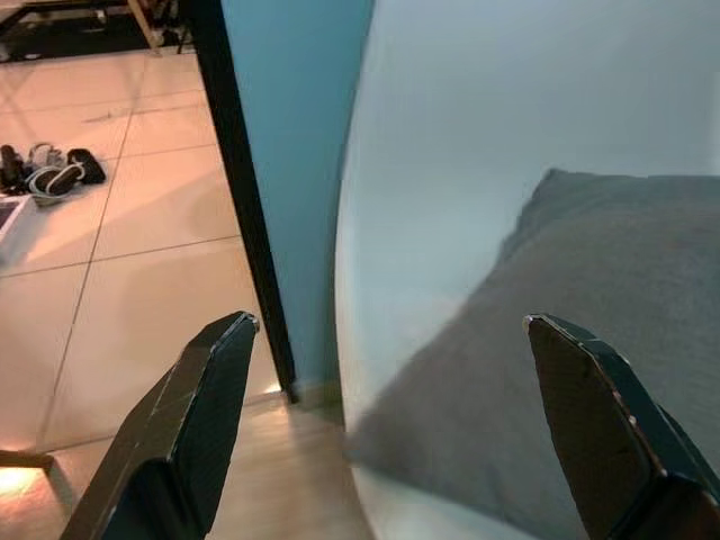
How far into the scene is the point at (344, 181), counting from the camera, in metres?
0.452m

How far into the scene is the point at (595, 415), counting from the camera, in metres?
0.081m

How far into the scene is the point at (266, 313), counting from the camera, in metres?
0.691m

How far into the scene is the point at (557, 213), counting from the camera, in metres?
0.463m

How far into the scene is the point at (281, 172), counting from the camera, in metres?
0.530m

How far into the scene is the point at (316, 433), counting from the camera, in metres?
0.776m

